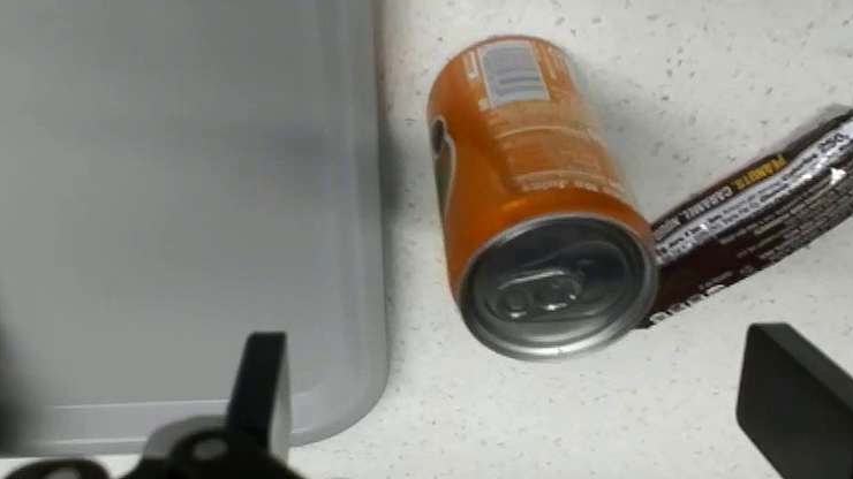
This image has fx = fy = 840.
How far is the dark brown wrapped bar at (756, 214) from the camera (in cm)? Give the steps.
True size ≈ 3.7 cm
Edges: (732, 173), (783, 258)
Apparent size = √((783 - 732)² + (258 - 173)²) = 99 px
Depth = focal length · true size / apparent size = 840 · 3.7 / 99 = 31.4 cm
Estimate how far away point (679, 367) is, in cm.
39.6
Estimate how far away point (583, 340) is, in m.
0.238
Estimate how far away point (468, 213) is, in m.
0.230
